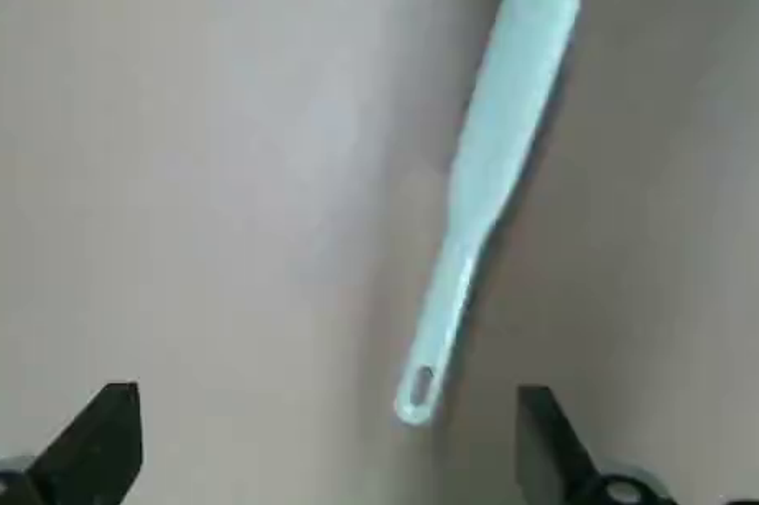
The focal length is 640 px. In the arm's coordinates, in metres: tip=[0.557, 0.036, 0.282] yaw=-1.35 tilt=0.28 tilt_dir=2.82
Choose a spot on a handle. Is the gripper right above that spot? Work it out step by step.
Handle: pixel (417, 400)
Going straight down, the gripper lands at: (424, 112)
Offset right in the picture ≈ 0.006 m
Offset up in the picture ≈ -0.165 m
Picture right, in the arm's axes = (cos(yaw), sin(yaw)) = (cos(-1.35), sin(-1.35)) = (0.219, -0.976)
Picture up, in the arm's axes = (-sin(yaw), cos(yaw)) = (0.976, 0.219)
Move = offset right × picture right + offset up × picture up = 0.006 × (0.219, -0.976) + (-0.165) × (0.976, 0.219) = (-0.160, -0.042) m
New position = tip + move = (0.557, 0.036) + (-0.160, -0.042) = (0.397, -0.006) m
Length of the move = √((-0.160)² + (-0.042)²) = 0.165 m
Lined up (within 0.02 m)? 0.165 ≥ 0.02, so no
